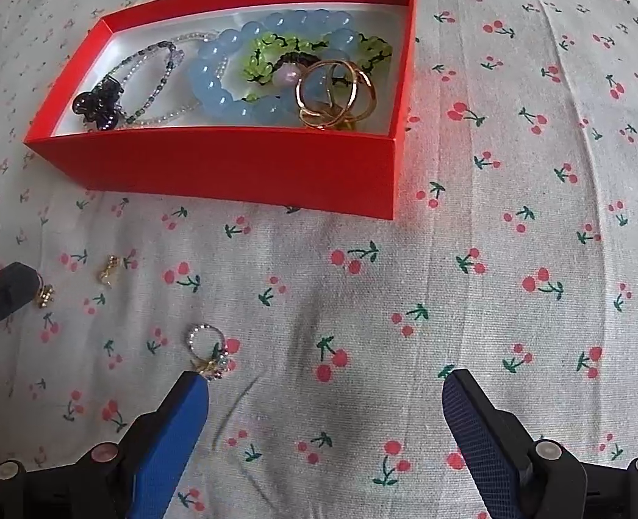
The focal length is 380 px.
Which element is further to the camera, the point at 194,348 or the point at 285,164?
the point at 194,348

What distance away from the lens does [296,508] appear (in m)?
0.120

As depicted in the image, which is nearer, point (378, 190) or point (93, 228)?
point (378, 190)

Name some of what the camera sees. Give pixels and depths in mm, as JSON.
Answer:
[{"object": "tiny gold earring", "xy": [46, 297], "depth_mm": 169}]

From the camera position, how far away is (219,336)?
0.150m

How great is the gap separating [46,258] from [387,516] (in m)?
0.215

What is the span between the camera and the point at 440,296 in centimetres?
13.7

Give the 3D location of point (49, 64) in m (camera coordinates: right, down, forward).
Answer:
(-0.231, -0.170, 0.228)

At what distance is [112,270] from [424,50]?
19.7 centimetres

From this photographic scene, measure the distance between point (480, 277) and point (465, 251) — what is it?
0.012 metres

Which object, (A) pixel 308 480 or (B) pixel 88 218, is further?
(B) pixel 88 218

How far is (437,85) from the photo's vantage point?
0.166m

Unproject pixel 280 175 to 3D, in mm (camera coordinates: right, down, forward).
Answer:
(-14, -30, 133)

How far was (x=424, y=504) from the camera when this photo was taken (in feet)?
0.368

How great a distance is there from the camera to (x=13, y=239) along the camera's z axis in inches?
7.23

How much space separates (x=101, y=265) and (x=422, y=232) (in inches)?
6.08

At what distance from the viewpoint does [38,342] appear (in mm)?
162

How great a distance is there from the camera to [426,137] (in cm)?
15.9
